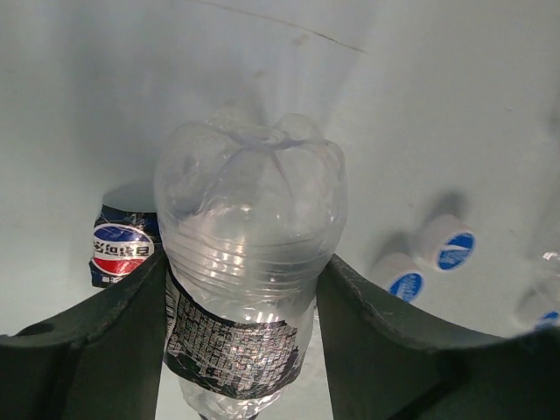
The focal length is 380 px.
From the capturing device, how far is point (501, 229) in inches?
9.54

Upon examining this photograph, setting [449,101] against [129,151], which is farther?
[449,101]

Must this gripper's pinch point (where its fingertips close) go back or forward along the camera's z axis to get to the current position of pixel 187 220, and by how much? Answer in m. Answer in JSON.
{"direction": "back", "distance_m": 0.036}

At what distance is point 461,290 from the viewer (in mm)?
259

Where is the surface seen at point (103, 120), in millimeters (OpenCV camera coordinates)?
(-61, -31, 126)

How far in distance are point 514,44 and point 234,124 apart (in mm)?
135

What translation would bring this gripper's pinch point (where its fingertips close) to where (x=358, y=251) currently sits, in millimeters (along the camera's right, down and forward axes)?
(55, 4, 55)

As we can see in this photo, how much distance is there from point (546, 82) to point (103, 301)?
223 mm

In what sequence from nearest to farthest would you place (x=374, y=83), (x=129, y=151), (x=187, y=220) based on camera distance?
(x=187, y=220) → (x=129, y=151) → (x=374, y=83)

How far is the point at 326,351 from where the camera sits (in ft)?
0.40

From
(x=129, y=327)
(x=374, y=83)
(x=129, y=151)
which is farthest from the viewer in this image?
(x=374, y=83)

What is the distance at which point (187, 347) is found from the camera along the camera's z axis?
12.9 cm

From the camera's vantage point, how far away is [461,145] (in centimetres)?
19.5

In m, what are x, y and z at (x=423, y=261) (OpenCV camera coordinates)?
(0.081, 0.029, 0.220)

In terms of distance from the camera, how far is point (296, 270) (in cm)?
12.2

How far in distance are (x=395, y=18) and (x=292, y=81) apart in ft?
0.16

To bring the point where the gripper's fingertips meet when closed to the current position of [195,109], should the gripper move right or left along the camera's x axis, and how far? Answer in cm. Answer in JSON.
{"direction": "left", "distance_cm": 1.8}

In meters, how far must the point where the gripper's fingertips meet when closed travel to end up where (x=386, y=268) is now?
0.10

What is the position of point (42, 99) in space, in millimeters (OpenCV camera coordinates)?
(-77, -36, 116)

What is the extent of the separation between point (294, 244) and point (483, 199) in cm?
15.3

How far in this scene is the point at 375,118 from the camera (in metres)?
0.17

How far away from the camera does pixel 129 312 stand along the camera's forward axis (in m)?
0.09

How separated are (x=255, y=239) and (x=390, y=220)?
0.11 meters

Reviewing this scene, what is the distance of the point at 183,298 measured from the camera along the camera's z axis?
12.3 cm

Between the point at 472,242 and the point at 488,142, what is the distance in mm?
54

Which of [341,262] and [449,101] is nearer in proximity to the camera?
[341,262]
